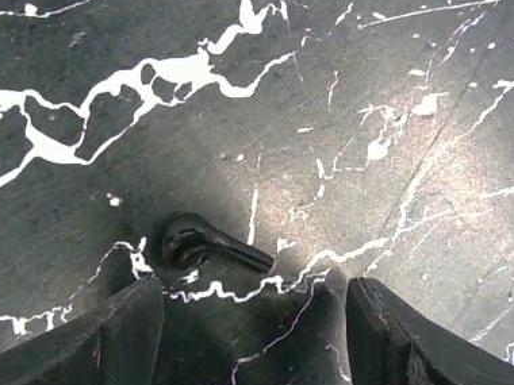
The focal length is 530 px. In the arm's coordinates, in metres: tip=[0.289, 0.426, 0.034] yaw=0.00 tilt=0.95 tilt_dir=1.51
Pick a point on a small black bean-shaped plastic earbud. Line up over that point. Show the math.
Small black bean-shaped plastic earbud: pixel (207, 246)
Spot straight below the gripper: (250, 284)
Gap right in the image ≈ -0.013 m
Gap up in the image ≈ 0.011 m
Image right, in the arm's axes = (cos(yaw), sin(yaw)) = (cos(0.00), sin(0.00)) = (1.000, 0.000)
Image up, in the arm's axes = (-sin(yaw), cos(yaw)) = (0.000, 1.000)
Move = gap right · image right + gap up · image up = -0.013 · (1.000, 0.000) + 0.011 · (0.000, 1.000) = (-0.013, 0.011) m
Target = tip + move = (0.289, 0.426) + (-0.013, 0.011) = (0.276, 0.437) m
Length of the move = √((-0.013)² + 0.011²) = 0.017 m
Lined up already (within 0.02 m)? 0.017 < 0.02, so yes
